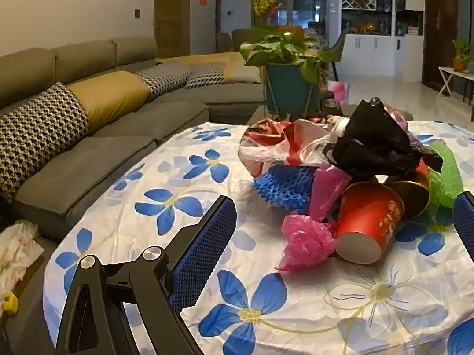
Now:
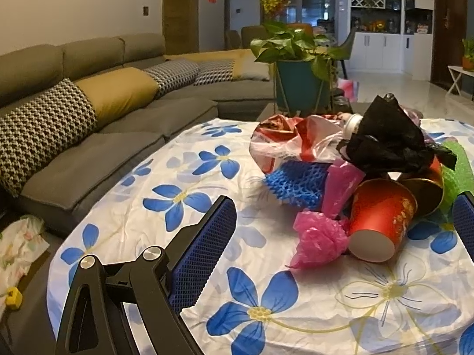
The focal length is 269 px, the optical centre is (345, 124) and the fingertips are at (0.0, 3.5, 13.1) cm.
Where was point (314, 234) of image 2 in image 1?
[301, 236]
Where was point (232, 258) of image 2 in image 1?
[222, 261]
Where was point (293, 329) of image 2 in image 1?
[283, 330]
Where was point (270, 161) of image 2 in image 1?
[258, 165]
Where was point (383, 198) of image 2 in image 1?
[370, 201]
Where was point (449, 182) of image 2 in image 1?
[436, 185]
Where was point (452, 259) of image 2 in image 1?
[439, 261]
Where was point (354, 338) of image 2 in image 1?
[342, 339]
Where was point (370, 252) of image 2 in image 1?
[357, 254]
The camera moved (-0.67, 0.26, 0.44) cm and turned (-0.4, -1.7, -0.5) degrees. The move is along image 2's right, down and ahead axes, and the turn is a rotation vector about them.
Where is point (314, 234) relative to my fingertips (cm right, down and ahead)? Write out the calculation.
In image 1: (301, 236)
Lens distortion: small
Without the rotation = (301, 236) rotated by (0.4, 1.7, 0.5) degrees = (308, 233)
Disparity in x = 308 - 314 = -6 px, too small to triangulate
Estimated depth ~ 24.5 cm
Right of the camera ~ -3.1 cm
Down from the camera ~ 10.7 cm
Offset = (right, down, depth) - fingertips = (-3.1, 10.7, 24.5) - (0.0, 3.5, 13.1) = (-3.1, 7.2, 11.4) cm
Is that point where the fingertips would close? no
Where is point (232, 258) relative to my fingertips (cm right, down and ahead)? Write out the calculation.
In image 1: (222, 261)
Lens distortion: too large to triangulate
Estimated depth ~ 25.0 cm
Right of the camera ~ -12.5 cm
Down from the camera ~ 14.8 cm
Offset = (right, down, depth) - fingertips = (-12.5, 14.8, 25.0) - (0.0, 3.5, 13.1) = (-12.5, 11.3, 11.9) cm
Is that point where the fingertips would close? no
